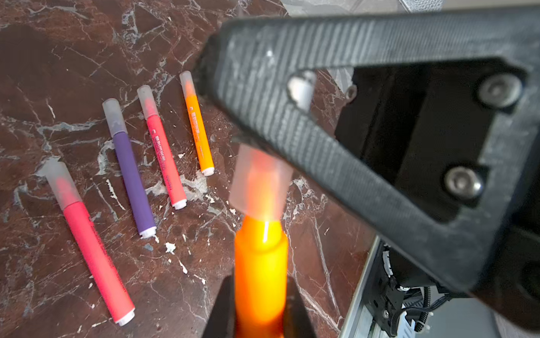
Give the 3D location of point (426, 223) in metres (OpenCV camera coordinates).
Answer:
(0.037, 0.012, 0.063)

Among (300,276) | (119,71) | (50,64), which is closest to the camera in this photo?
(50,64)

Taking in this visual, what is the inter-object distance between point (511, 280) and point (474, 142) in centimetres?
3.2

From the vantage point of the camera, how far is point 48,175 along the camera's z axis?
0.683 feet

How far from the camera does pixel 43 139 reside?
21.9 centimetres

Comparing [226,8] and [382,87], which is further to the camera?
[226,8]

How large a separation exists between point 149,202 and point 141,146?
5.8cm

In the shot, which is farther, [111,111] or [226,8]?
[226,8]

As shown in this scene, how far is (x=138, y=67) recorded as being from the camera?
0.299m

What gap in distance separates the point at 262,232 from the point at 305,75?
0.038 m

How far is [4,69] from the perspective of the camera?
0.217 meters

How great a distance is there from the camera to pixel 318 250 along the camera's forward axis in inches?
15.08

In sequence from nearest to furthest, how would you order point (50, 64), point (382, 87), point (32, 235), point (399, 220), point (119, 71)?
point (399, 220) < point (382, 87) < point (32, 235) < point (50, 64) < point (119, 71)

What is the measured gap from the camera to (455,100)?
0.066 metres

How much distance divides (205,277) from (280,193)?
0.775ft

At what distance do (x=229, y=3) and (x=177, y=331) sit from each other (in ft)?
1.578

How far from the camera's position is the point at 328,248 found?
0.396 m

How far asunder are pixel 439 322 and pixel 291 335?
0.574m

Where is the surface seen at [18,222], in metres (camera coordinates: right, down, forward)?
(-0.193, 0.038, 0.195)

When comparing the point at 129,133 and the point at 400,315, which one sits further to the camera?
the point at 400,315

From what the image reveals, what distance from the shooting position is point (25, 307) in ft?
0.606

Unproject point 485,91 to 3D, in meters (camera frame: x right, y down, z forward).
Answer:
(0.051, -0.017, 0.061)

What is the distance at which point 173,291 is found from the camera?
247 mm
